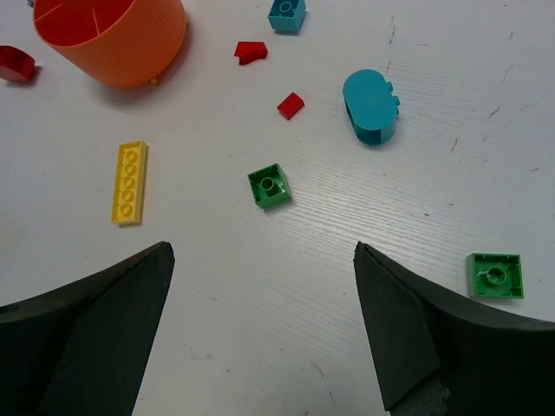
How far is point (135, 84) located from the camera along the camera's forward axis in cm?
40.3

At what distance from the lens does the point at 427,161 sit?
0.997ft

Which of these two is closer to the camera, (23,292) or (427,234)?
(427,234)

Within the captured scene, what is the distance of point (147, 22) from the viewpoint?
348 millimetres

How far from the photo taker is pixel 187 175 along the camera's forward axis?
374 millimetres

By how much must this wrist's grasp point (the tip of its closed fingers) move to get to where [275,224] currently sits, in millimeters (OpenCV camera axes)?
(4, -5, 181)

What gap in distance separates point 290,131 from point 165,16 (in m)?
0.19

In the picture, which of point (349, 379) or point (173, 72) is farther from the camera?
point (173, 72)

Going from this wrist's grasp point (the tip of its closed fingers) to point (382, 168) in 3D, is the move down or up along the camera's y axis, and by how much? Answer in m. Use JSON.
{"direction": "up", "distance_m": 0.058}

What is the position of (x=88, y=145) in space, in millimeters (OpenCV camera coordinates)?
(-241, -87, 430)

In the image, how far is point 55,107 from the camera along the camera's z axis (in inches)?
18.37

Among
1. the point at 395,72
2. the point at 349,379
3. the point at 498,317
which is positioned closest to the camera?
the point at 498,317

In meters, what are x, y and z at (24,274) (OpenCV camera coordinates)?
(-0.308, 0.075, 0.409)

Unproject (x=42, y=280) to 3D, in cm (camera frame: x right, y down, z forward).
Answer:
(-27.8, 8.0, 39.8)

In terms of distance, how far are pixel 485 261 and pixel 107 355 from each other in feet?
0.89

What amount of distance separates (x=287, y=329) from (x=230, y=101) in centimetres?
25.1

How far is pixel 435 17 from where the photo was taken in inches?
13.23

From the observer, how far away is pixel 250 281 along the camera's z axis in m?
0.32

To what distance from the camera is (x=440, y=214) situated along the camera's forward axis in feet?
0.95

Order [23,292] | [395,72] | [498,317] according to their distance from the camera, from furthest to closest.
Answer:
[23,292], [395,72], [498,317]

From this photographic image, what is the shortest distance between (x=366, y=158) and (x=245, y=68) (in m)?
0.18

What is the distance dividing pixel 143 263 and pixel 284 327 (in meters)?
0.21

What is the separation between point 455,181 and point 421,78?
108 millimetres

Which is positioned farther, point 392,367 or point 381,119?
point 381,119

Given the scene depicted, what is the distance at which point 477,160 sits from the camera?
0.957 ft

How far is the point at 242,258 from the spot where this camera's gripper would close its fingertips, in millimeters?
187

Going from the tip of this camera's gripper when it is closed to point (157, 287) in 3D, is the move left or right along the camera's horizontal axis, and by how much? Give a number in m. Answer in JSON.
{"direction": "left", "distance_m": 0.040}
